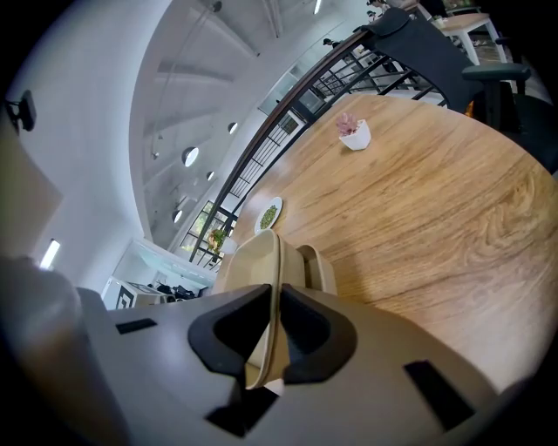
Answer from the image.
Okay, pixel x=336, y=106 versus pixel x=165, y=166: which one's closer to the camera?
pixel x=336, y=106
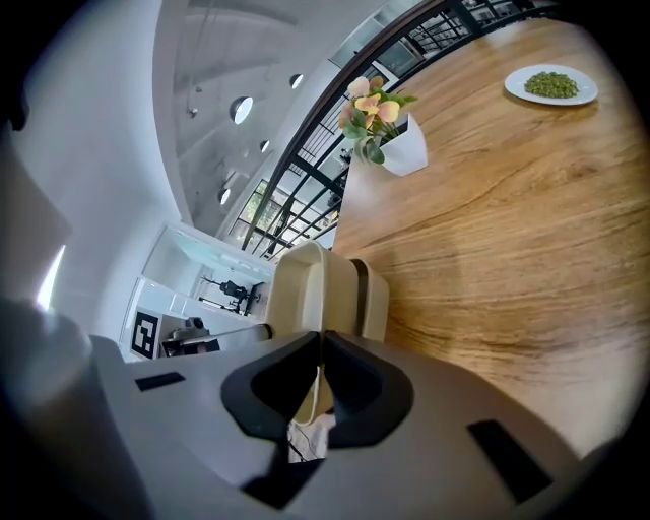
Okay, pixel x=310, y=142 versus pixel x=401, y=278: which one's closer to the camera?
pixel x=401, y=278
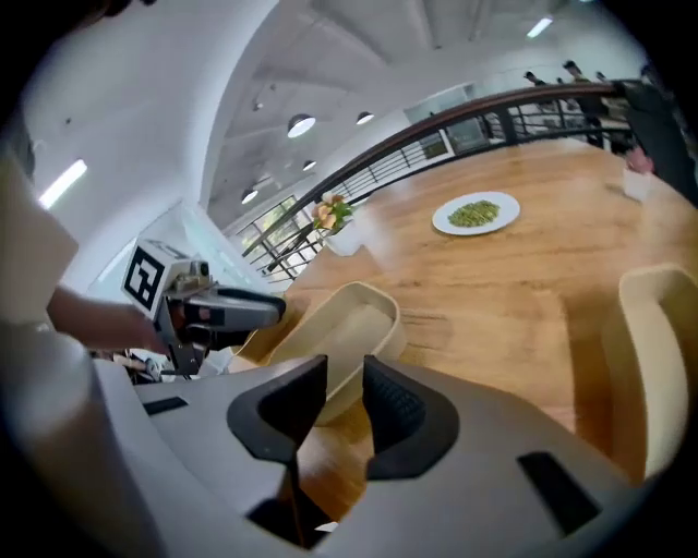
Okay, pixel x=266, y=166 versus pixel x=297, y=337: which one's closer to the camera?
pixel x=297, y=337
